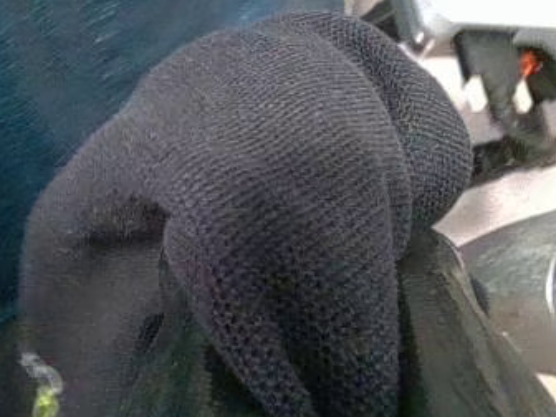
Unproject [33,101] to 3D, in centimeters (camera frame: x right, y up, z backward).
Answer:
(-8.4, 3.7, -22.5)

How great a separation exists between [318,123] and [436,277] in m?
0.021

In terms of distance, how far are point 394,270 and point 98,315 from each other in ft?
0.236

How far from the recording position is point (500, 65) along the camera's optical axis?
23.7 centimetres

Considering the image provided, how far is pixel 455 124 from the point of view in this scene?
3.54 inches

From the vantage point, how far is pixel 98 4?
0.223 metres

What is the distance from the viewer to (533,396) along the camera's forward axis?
63 mm

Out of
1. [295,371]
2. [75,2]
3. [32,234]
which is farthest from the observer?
[75,2]

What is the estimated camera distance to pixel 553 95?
24.7 cm

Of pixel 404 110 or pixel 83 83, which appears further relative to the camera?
pixel 83 83

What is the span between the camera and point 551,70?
0.792ft

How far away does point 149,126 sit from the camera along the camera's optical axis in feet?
0.257

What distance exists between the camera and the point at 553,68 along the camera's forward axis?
24.1cm

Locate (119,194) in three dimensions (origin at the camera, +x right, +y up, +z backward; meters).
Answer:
(-0.020, 0.002, -0.084)

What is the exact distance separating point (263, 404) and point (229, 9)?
25.5 centimetres

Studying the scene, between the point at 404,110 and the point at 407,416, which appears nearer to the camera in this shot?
the point at 407,416

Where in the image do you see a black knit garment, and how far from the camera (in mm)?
(288, 196), 64 mm
